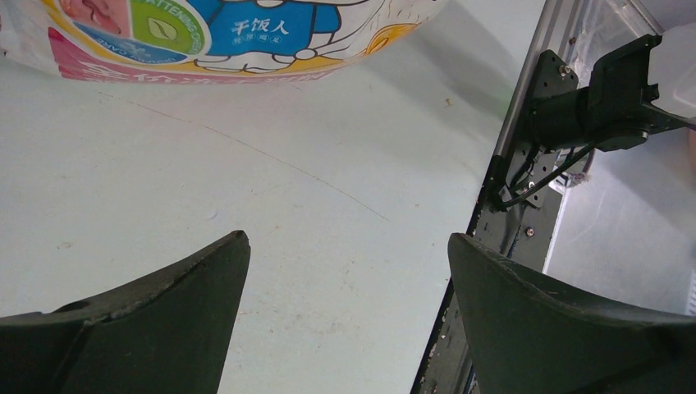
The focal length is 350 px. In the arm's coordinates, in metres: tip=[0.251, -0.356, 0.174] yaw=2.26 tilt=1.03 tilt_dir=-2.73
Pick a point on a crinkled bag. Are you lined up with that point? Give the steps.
Crinkled bag: pixel (165, 41)
Where the gripper would land, going straight down: (267, 234)
Gap right in the image ≈ -0.073 m
Gap up in the image ≈ 0.090 m
Image right, in the arm's axes = (cos(yaw), sin(yaw)) = (cos(2.26), sin(2.26)) = (-0.636, 0.772)
Image up, in the arm's axes = (-sin(yaw), cos(yaw)) = (-0.772, -0.636)
Move = gap right · image right + gap up · image up = -0.073 · (-0.636, 0.772) + 0.090 · (-0.772, -0.636) = (-0.023, -0.114) m
Target = tip + move = (0.251, -0.356) + (-0.023, -0.114) = (0.228, -0.470) m
Length of the move = √((-0.023)² + (-0.114)²) = 0.116 m
Lined up (within 0.02 m)? 0.116 ≥ 0.02, so no
